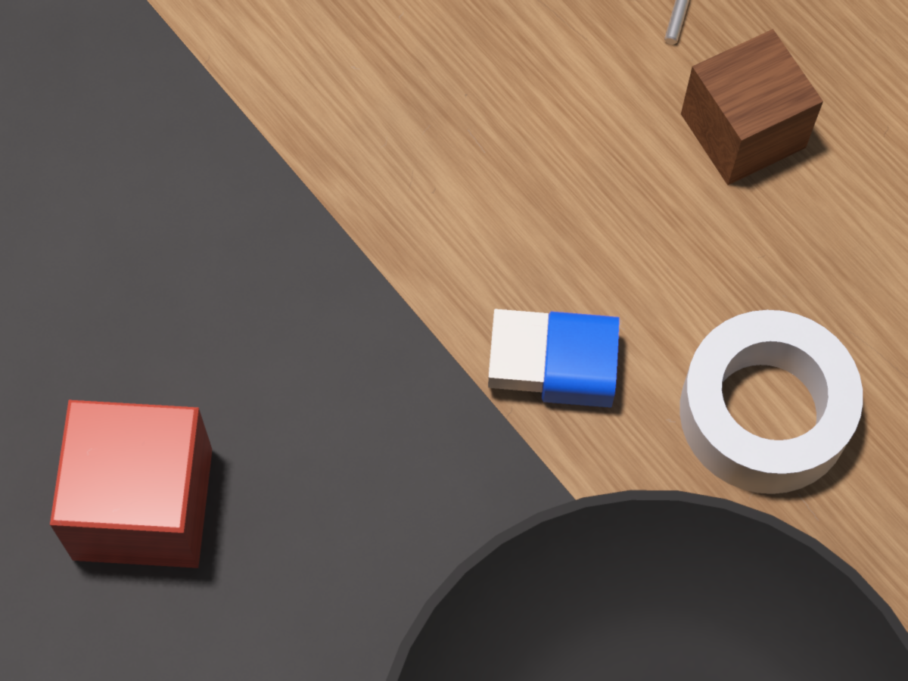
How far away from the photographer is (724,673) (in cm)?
53.9

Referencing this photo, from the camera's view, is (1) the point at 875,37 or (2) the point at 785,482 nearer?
(2) the point at 785,482

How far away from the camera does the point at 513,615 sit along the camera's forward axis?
53.5 cm

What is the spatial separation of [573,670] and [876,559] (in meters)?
0.098

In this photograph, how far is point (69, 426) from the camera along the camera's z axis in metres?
0.531

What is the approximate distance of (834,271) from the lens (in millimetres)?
594

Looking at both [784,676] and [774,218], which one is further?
[774,218]

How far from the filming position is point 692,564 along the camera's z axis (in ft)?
1.772

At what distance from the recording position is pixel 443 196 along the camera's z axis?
0.603 metres

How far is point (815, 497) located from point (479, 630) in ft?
0.371

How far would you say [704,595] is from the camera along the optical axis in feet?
1.776

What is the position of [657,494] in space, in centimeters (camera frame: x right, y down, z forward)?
(5.8, 4.4, 53.3)

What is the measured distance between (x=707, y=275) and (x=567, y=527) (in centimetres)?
10.7

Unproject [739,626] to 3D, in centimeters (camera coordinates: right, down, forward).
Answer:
(8.3, 8.3, 54.0)

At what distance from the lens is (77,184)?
60.4cm

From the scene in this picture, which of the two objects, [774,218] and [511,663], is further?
[774,218]

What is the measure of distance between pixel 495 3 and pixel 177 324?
156 millimetres
